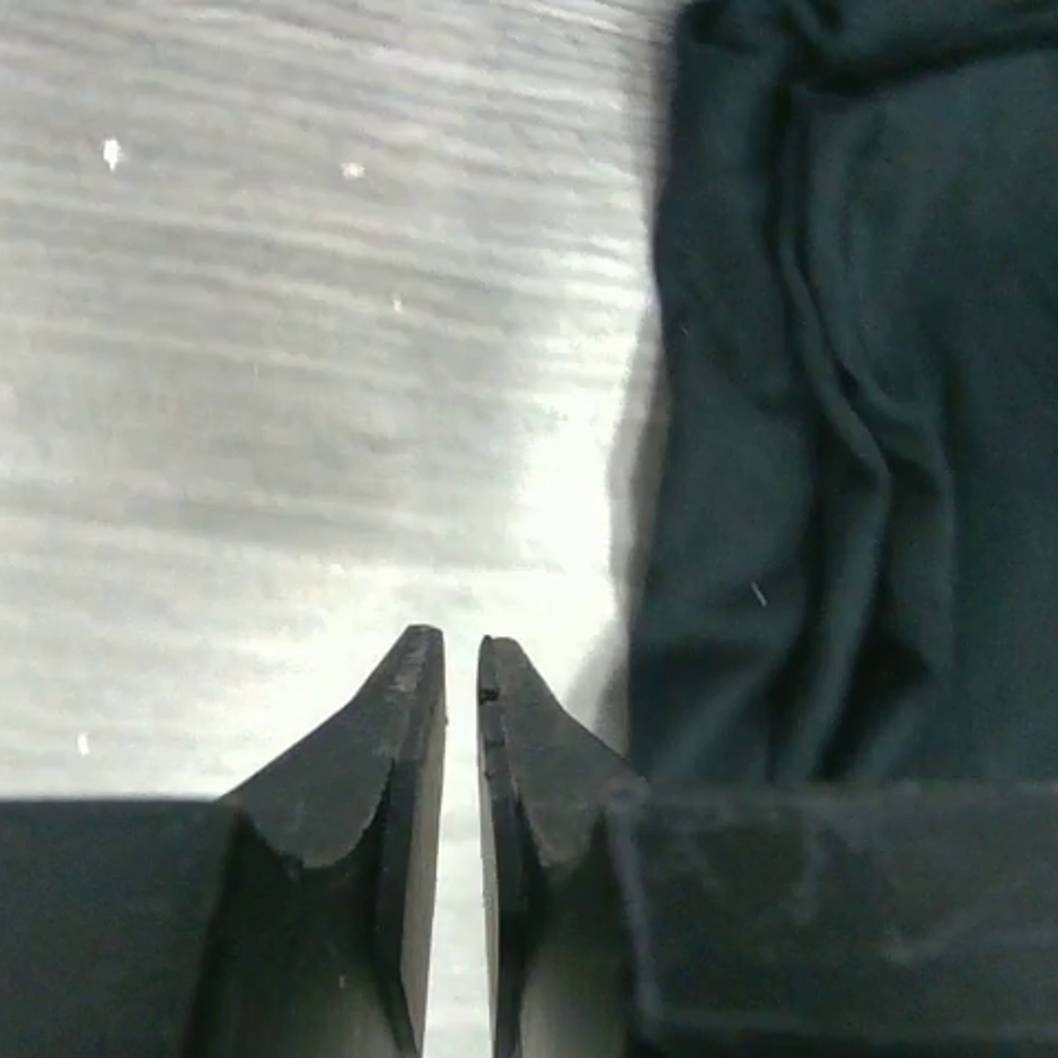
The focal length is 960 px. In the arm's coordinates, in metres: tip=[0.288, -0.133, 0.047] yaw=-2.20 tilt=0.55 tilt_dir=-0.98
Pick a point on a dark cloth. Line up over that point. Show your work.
Dark cloth: at (962, 166)
Going straight down, the gripper lands at: (421, 566)
Gap right in the image ≈ 0.100 m
Gap up in the image ≈ 0.072 m
Image right, in the arm's axes = (cos(yaw), sin(yaw)) = (cos(-2.20), sin(-2.20)) = (-0.589, -0.808)
Image up, in the arm's axes = (-sin(yaw), cos(yaw)) = (0.808, -0.589)
Move = gap right * image right + gap up * image up = 0.100 * (-0.589, -0.808) + 0.072 * (0.808, -0.589) = (-0.001, -0.123) m
Goal = tip + move = (0.288, -0.133) + (-0.001, -0.123) = (0.287, -0.256) m
Length of the move = sqrt((-0.001)^2 + (-0.123)^2) = 0.123 m
Already lined up (within 0.02 m)? 0.123 >= 0.02, so no
